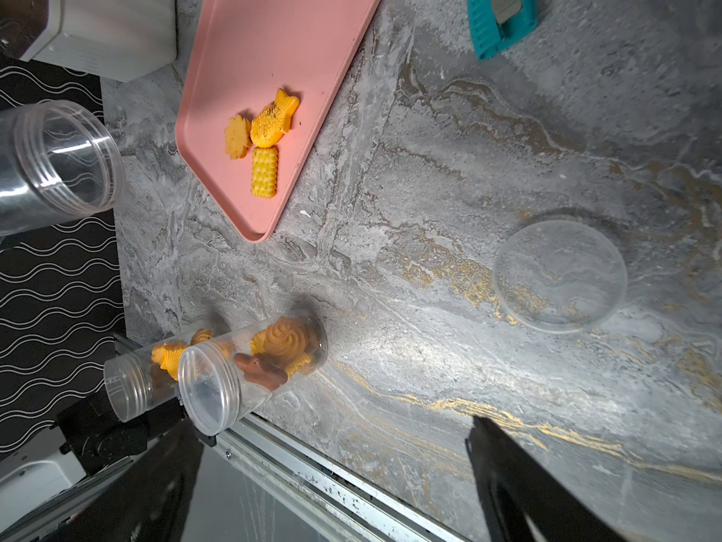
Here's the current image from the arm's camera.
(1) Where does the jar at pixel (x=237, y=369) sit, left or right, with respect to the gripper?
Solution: Left.
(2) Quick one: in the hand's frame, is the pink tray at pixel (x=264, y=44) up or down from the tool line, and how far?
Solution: 14 cm up.
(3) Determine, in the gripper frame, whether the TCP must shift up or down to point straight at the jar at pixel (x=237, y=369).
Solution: Down.
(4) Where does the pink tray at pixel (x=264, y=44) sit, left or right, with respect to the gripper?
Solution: Left.
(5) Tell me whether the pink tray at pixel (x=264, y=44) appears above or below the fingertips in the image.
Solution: Above.
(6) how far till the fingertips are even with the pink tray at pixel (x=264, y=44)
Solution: 31 cm.
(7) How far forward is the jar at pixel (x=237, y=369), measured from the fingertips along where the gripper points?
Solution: 11 cm.
